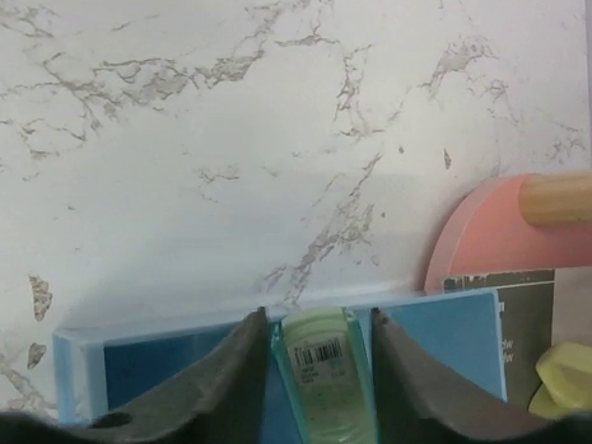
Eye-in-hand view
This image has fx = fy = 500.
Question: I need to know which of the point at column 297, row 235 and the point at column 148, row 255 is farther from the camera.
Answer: The point at column 297, row 235.

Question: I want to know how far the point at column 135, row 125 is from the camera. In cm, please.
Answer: 20.7 cm.

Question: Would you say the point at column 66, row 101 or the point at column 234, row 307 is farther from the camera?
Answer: The point at column 234, row 307.

